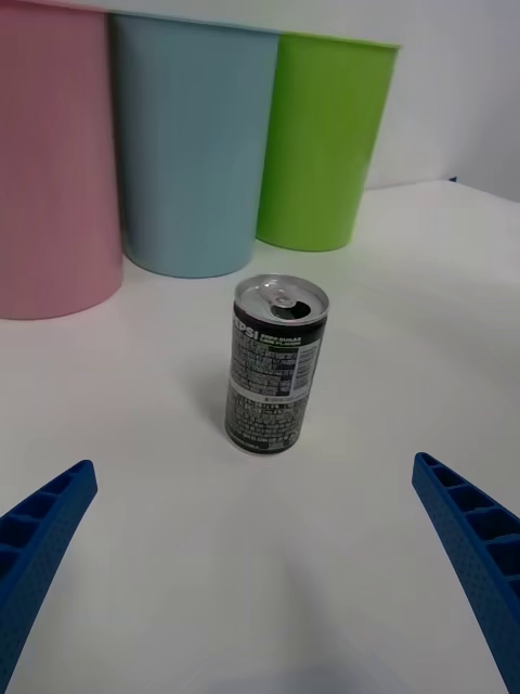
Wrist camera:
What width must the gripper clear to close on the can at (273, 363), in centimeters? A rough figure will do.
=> roughly 5 cm
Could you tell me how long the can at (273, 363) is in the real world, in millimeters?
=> roughly 111 mm
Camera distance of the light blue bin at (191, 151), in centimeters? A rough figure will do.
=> roughly 38 cm
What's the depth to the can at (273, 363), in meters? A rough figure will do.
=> roughly 0.23 m
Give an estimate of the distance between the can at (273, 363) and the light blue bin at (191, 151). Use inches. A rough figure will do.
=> roughly 10 in
